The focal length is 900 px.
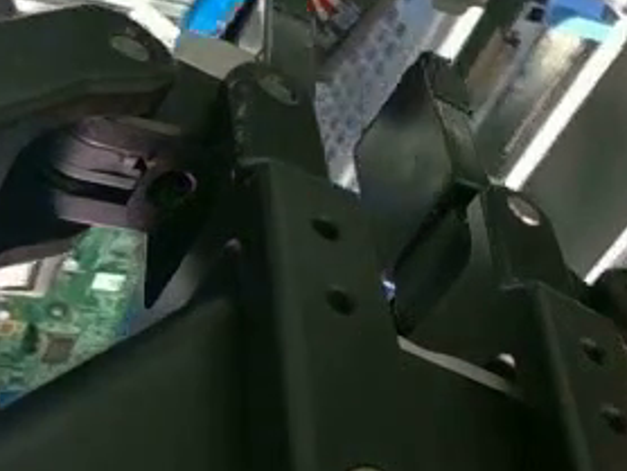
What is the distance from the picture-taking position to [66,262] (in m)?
0.424

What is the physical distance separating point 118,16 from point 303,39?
0.117 ft

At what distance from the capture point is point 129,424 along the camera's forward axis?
2.89 inches

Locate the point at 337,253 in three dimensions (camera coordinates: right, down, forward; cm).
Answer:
(0.2, 0.2, 9.2)

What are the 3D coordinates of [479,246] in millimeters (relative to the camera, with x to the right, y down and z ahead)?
(22, 1, 122)

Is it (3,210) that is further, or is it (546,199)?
(546,199)

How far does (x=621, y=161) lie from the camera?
0.293 meters

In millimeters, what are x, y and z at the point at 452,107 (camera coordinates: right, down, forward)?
(24, -22, 155)

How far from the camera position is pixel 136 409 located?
7.5cm

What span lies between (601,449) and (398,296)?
5.0 centimetres

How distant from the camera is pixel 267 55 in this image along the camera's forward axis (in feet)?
0.439

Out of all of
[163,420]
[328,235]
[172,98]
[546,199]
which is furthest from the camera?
[546,199]

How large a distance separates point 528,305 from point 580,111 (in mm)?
227

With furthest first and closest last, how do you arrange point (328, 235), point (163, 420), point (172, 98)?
point (172, 98), point (328, 235), point (163, 420)

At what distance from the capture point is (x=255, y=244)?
0.092 meters

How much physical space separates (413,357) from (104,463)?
36 mm

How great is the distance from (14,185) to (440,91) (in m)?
0.077

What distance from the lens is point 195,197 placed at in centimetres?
11.9

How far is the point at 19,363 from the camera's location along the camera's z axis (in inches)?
18.52

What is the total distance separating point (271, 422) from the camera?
74 millimetres

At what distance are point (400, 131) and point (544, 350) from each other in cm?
6.9

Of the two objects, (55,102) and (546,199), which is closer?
(55,102)
